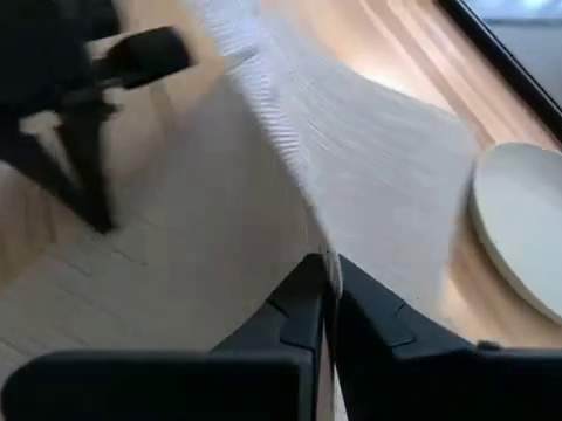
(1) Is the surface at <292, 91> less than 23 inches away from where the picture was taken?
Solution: Yes.
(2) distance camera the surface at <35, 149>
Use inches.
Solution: 8.8 inches.
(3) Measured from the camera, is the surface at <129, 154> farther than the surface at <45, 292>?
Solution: Yes.
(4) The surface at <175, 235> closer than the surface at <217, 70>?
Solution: Yes.
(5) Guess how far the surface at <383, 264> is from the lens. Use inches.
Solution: 11.8 inches.
